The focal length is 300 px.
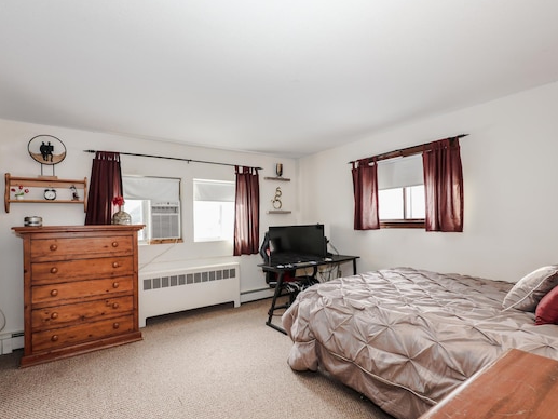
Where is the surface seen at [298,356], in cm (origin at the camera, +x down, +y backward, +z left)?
(120, -242, -16)

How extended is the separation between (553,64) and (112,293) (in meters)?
4.40

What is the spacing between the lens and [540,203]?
2.59 m

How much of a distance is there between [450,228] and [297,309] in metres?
1.85

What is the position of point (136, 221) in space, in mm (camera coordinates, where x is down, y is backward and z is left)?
(169, -4080, 1873)

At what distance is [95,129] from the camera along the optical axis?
3.67 meters

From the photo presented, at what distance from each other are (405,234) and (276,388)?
2375 mm

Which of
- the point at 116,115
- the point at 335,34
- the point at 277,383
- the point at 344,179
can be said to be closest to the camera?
the point at 335,34

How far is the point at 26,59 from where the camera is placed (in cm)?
217

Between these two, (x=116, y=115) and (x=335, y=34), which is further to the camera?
(x=116, y=115)

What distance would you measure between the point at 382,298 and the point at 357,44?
1778 mm

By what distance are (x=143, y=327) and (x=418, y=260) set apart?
135 inches

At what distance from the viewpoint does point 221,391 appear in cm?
226

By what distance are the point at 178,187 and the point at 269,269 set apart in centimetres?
176

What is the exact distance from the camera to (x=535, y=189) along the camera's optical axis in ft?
8.59

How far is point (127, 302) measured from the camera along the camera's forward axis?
331 cm

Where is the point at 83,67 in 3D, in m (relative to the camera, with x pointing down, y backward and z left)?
(-1.02, -2.26, 1.40)

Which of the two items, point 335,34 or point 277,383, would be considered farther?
point 277,383

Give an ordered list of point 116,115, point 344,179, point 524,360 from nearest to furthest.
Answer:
point 524,360
point 116,115
point 344,179

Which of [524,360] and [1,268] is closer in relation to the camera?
[524,360]

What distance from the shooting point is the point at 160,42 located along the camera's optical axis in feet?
6.43

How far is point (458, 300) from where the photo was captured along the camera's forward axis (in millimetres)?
2078

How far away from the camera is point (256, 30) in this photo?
1.84 metres
